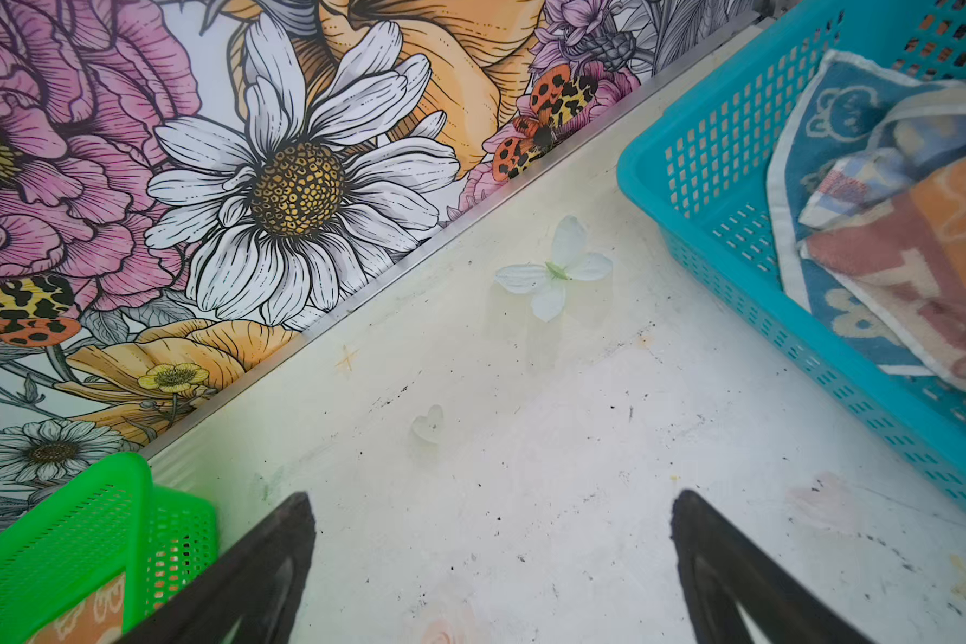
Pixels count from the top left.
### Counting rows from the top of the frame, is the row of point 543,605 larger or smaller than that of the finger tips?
larger

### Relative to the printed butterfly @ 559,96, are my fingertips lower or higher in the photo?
lower

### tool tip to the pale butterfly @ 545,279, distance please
29.1 cm

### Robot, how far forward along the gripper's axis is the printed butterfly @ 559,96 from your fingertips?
41.2 cm

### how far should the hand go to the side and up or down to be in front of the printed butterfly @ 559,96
8.0 cm to the right / 10.2 cm up

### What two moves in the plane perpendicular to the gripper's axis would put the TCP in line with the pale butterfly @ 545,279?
5.6 cm to the right / 5.5 cm down

